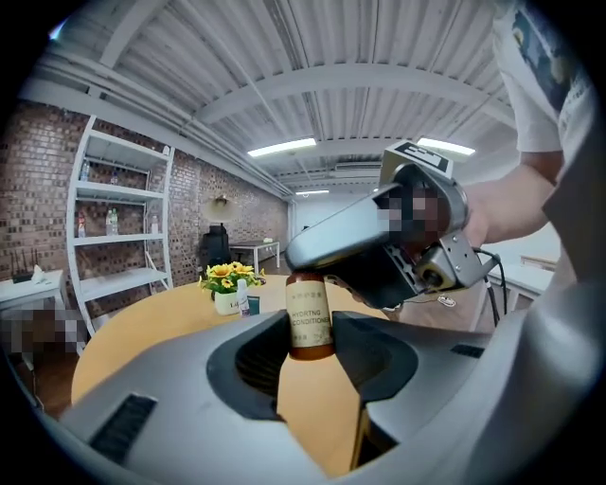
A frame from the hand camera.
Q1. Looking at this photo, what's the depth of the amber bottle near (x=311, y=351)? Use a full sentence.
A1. Relative to the camera, the amber bottle near (x=311, y=351) sits at a depth of 0.2 feet.

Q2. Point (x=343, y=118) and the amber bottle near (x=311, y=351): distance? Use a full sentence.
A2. The Euclidean distance from point (x=343, y=118) to the amber bottle near (x=311, y=351) measures 10.1 feet.

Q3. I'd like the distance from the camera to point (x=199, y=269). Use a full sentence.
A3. Along the camera's viewing axis, point (x=199, y=269) is 7.3 feet out.

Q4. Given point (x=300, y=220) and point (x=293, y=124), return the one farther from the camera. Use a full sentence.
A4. Of point (x=300, y=220) and point (x=293, y=124), the more distant from the viewpoint is point (x=300, y=220).

